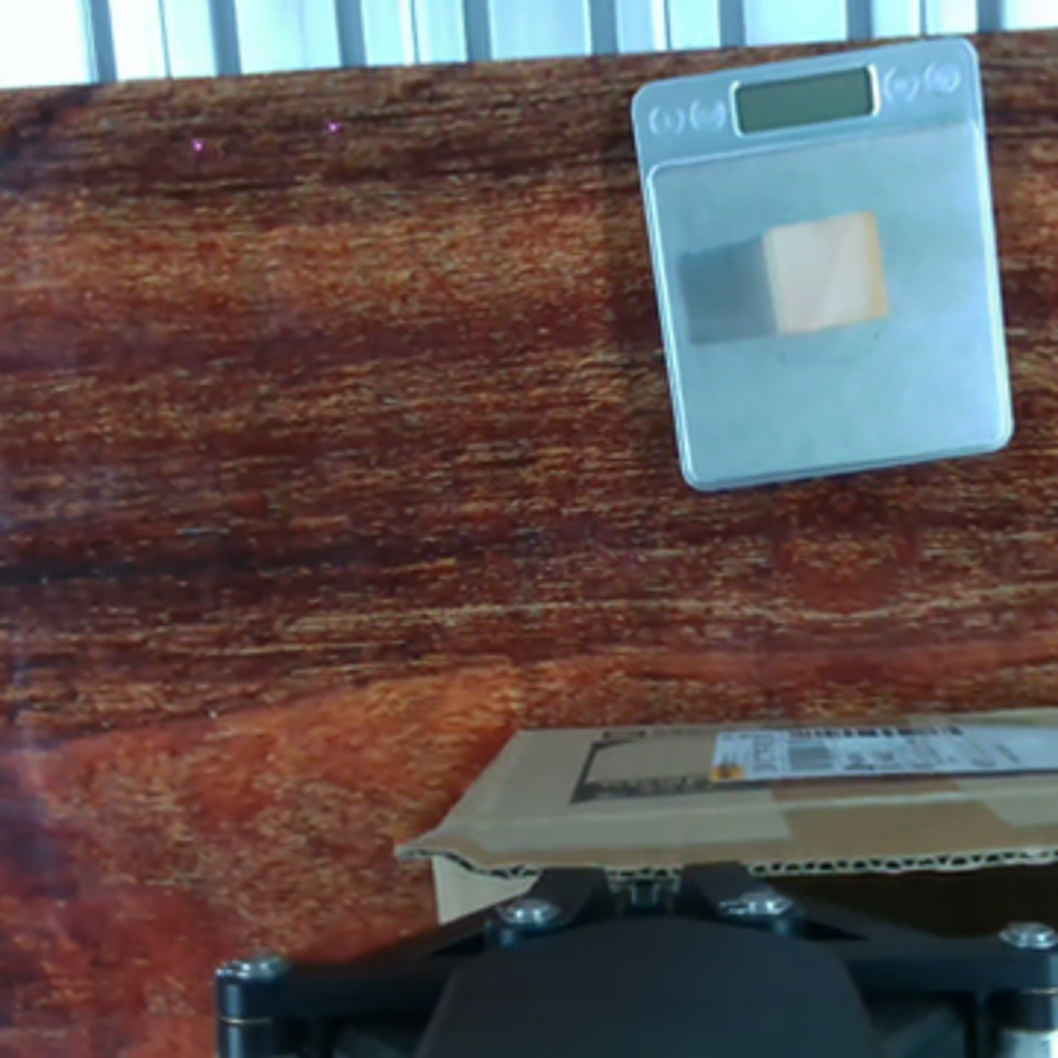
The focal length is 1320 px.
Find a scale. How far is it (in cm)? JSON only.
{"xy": [809, 157], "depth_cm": 41.0}
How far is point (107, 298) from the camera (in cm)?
43.7
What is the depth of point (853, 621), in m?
0.446
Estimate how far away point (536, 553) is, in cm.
44.6
